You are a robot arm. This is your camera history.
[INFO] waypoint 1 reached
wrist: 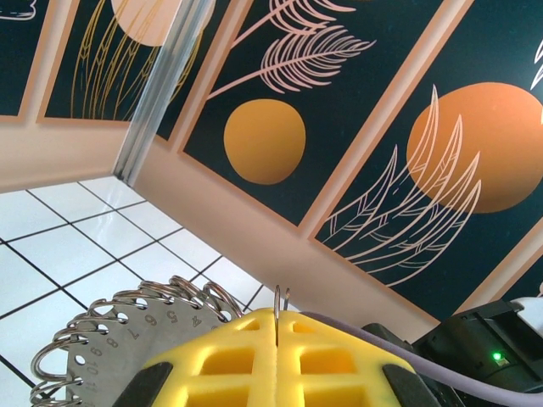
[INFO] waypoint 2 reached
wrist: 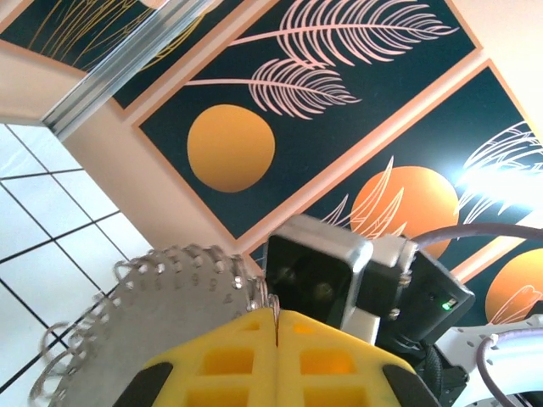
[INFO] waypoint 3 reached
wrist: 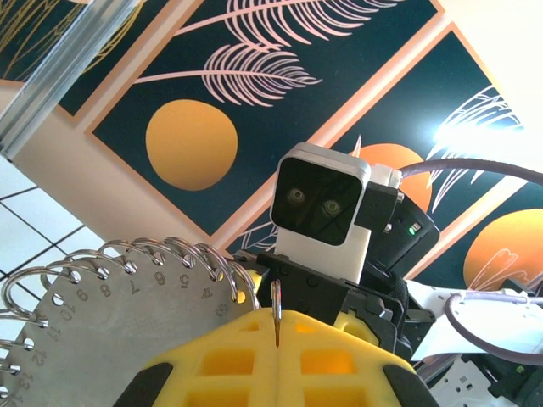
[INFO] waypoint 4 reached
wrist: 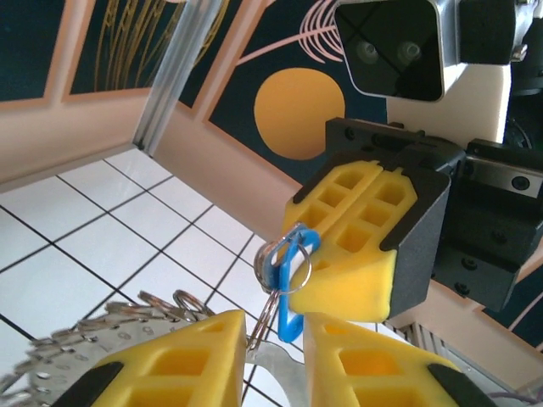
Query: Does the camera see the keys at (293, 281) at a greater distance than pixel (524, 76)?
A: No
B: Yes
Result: A
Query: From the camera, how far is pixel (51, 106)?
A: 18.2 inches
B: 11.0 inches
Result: A
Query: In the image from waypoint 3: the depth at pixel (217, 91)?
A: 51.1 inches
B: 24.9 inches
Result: B
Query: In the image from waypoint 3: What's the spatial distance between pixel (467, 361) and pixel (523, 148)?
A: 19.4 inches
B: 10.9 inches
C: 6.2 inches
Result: A
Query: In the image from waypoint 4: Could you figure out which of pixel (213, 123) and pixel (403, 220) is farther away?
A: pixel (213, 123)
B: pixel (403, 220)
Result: A
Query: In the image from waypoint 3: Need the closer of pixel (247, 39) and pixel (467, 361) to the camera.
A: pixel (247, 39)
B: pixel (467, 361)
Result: B
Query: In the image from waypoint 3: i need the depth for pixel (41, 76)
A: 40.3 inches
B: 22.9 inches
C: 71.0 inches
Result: B
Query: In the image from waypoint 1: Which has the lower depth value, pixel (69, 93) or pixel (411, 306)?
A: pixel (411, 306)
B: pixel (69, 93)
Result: B
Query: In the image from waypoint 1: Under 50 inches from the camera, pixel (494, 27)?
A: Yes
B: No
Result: A
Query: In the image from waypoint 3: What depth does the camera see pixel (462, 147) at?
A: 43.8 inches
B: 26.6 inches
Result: B
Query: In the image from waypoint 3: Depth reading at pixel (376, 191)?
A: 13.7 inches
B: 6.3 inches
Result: B
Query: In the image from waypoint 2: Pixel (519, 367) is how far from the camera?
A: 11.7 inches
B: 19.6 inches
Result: A
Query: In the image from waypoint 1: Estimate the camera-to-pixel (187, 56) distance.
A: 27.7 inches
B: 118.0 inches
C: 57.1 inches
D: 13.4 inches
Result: A
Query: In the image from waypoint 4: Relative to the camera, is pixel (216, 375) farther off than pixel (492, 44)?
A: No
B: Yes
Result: A
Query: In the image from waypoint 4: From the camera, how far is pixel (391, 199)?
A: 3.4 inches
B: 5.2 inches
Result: B
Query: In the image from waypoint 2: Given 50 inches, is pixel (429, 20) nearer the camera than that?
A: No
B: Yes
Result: B
